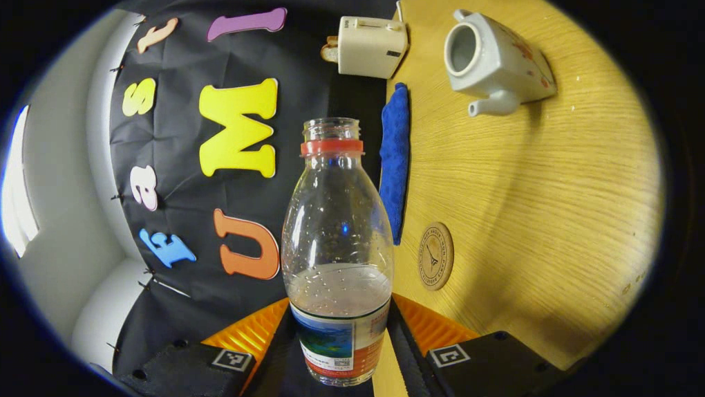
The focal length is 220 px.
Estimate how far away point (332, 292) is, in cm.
9.1
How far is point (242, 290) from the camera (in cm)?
75.7
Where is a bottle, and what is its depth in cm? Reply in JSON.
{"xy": [336, 256], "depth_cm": 9.1}
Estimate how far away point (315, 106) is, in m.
0.562
